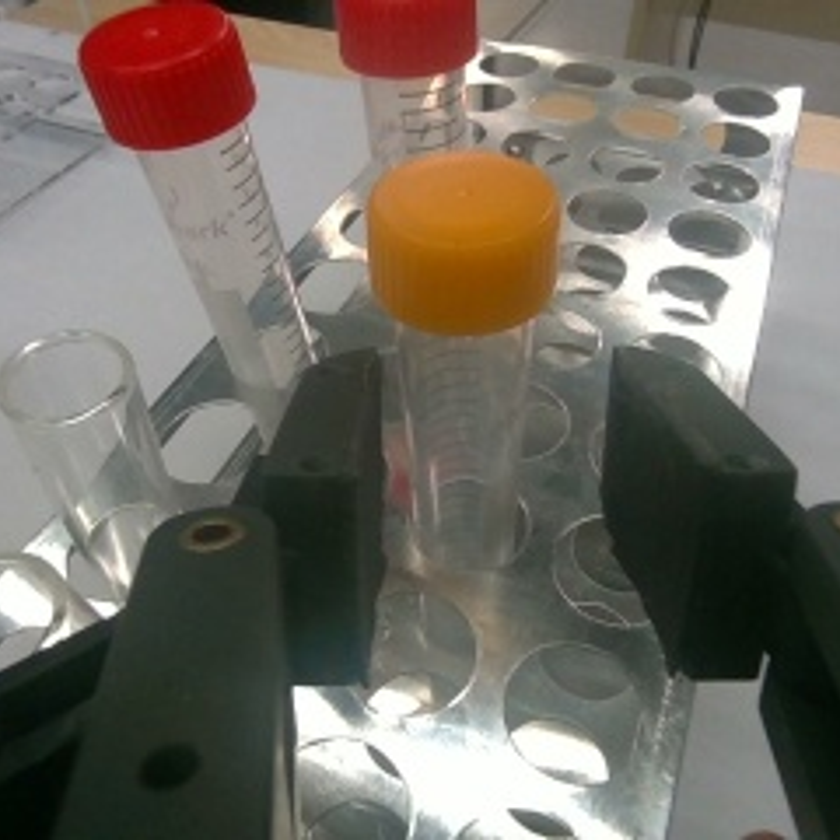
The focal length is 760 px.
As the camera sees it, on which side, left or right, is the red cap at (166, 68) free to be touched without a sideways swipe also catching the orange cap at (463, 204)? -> left
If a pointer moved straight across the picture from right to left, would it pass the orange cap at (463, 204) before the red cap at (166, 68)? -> yes
